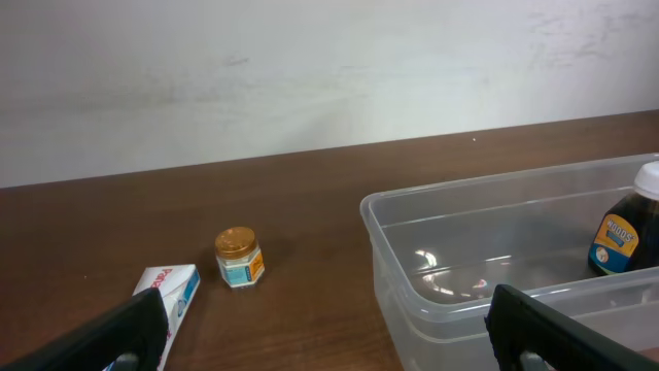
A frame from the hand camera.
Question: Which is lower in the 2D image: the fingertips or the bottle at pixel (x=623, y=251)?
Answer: the fingertips

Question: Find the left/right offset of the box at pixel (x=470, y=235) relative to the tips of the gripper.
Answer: right by 13.5 cm

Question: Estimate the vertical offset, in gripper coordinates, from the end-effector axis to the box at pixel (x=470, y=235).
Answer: down by 11.2 cm

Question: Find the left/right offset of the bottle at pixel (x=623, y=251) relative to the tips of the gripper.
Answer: right by 25.6 cm

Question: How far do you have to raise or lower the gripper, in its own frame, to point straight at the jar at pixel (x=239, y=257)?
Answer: down by 12.8 cm

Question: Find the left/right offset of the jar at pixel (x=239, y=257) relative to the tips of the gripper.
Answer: left by 8.7 cm

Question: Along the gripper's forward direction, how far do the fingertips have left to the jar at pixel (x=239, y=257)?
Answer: 18.5 cm

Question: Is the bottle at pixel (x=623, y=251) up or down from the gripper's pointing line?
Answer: down

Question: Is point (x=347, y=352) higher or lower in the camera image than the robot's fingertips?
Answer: lower

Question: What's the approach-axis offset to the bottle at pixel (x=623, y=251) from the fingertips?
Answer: 16.4 cm

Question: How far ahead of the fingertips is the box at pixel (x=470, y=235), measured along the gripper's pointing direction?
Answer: 19.8 cm

